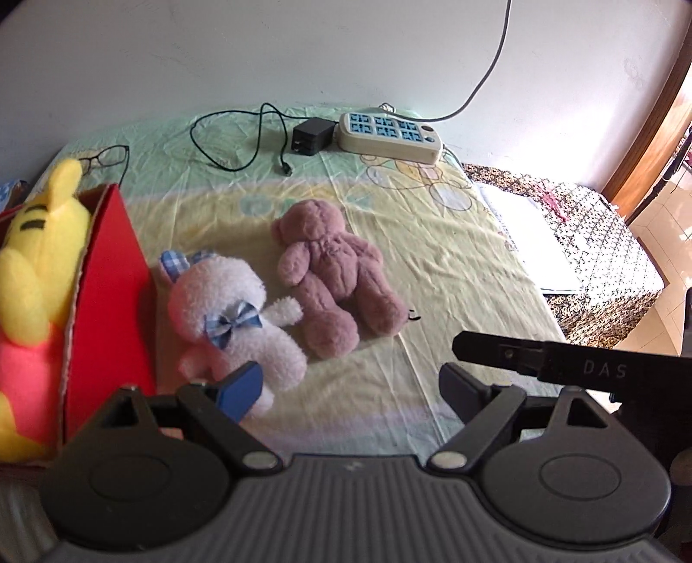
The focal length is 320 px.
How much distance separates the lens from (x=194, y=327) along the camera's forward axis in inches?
8.03

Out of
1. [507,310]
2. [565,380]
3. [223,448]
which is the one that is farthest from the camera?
[507,310]

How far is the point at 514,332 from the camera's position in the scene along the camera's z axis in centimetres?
31.6

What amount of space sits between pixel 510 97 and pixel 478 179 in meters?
0.235

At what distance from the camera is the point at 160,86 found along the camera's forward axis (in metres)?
0.424

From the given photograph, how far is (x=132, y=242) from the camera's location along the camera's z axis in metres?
0.209

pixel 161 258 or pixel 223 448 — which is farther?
pixel 161 258

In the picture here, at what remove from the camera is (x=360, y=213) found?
14.89 inches

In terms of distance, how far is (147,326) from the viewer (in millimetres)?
227

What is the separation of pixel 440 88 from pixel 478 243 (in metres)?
0.417

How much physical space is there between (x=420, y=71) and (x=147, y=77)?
0.534 meters

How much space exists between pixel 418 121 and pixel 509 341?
0.451 m

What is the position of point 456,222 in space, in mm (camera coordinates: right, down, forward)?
(131, -85, 404)

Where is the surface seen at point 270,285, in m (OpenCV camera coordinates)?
(-0.082, -0.002, 0.300)

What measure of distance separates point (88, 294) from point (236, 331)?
11.0 cm

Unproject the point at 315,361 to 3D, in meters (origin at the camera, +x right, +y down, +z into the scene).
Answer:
(-0.034, 0.062, 0.263)

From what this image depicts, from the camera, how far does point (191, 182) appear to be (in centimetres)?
37.2

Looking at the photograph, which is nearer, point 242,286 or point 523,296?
point 242,286

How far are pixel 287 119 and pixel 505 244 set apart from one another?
415 mm

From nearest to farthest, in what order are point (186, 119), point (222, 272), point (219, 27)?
1. point (222, 272)
2. point (219, 27)
3. point (186, 119)

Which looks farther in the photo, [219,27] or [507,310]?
[219,27]

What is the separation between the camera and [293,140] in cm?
43.5

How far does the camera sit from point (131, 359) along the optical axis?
0.180 metres
